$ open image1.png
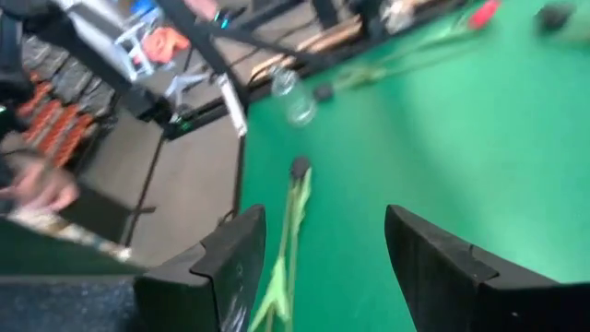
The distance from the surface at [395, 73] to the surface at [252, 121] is 14.0 inches.
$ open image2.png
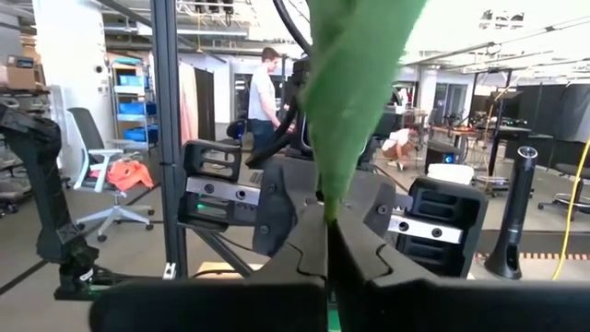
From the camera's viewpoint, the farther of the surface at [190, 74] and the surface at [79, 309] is the surface at [190, 74].
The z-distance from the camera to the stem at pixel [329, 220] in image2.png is 3.6 inches.
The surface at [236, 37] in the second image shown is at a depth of 218.1 inches.
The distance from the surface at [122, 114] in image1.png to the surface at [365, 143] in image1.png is 165.2 inches.
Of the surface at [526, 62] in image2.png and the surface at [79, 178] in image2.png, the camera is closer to the surface at [79, 178] in image2.png.
